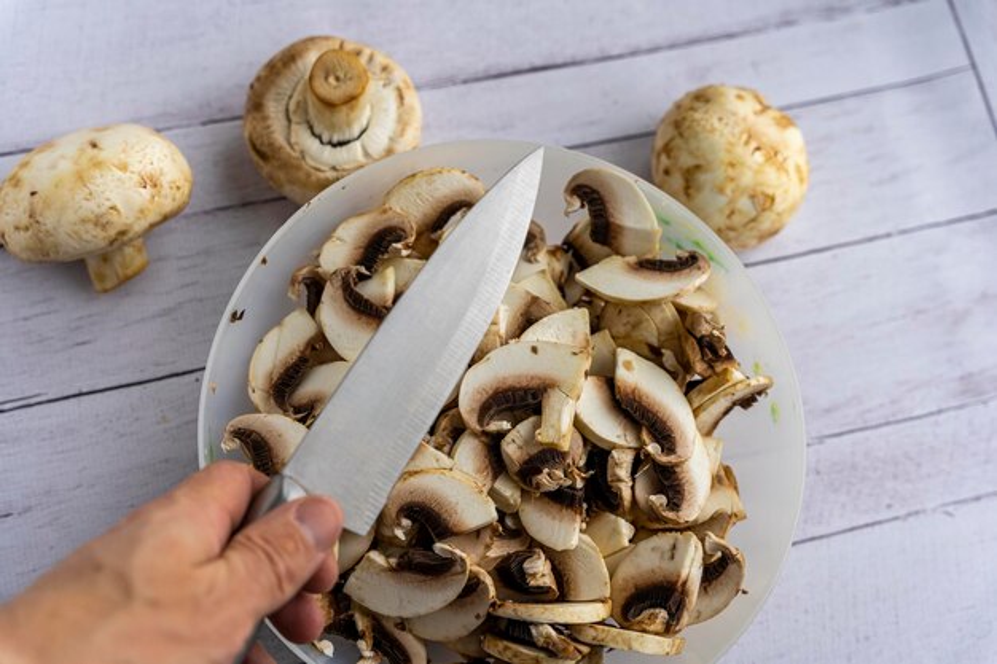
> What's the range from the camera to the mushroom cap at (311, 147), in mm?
It's about 625 mm away.
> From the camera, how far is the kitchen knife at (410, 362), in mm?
About 539 mm from the camera.
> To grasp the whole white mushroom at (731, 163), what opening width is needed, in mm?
Around 68 mm, I'd say.
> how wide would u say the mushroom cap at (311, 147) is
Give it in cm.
About 7.3 cm across.
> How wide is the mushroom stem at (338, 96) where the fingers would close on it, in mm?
Maybe 25 mm.
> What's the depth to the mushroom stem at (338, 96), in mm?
The mushroom stem at (338, 96) sits about 604 mm away.
